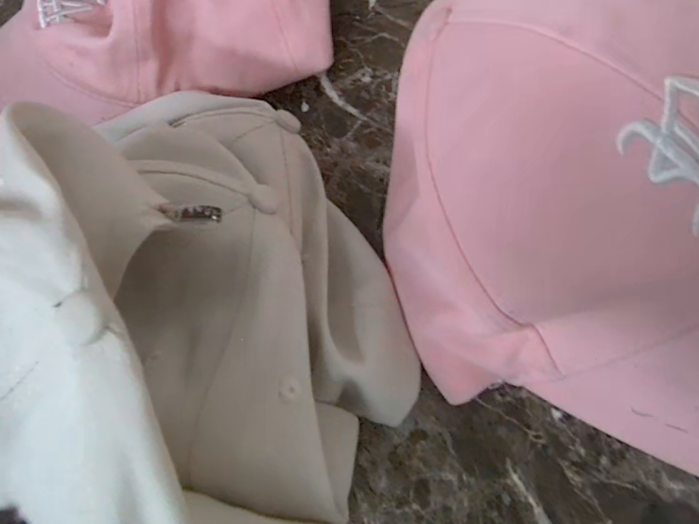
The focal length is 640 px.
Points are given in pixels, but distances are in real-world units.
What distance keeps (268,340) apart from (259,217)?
0.046m

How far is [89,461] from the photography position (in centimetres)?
17.7

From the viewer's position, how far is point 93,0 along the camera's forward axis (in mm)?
362

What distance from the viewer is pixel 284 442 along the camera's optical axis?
0.215 meters

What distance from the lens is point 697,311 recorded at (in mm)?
225

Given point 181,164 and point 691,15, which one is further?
point 181,164

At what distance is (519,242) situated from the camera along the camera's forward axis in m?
0.219

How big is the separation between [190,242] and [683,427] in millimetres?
189

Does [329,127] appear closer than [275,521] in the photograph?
No

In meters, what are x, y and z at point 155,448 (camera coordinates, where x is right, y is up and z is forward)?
(-0.052, -0.045, 0.176)

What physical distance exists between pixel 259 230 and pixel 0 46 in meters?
0.250

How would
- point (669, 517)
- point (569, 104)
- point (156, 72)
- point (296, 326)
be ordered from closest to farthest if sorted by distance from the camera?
point (669, 517), point (569, 104), point (296, 326), point (156, 72)

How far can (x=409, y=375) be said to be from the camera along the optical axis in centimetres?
25.6

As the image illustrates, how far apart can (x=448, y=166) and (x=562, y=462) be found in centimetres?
12.0

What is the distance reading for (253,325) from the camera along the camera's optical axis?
8.76 inches

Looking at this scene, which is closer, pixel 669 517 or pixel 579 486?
pixel 669 517

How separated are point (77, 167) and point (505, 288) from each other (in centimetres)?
15.7

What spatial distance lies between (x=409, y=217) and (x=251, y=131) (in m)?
0.090

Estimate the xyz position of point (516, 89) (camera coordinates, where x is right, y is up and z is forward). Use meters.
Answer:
(0.057, 0.056, 0.215)

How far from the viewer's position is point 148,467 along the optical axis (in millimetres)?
174

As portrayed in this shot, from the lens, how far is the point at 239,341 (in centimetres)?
22.1

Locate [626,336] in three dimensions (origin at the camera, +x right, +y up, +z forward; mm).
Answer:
(99, -23, 235)

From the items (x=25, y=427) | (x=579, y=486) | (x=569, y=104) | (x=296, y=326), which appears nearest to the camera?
(x=25, y=427)
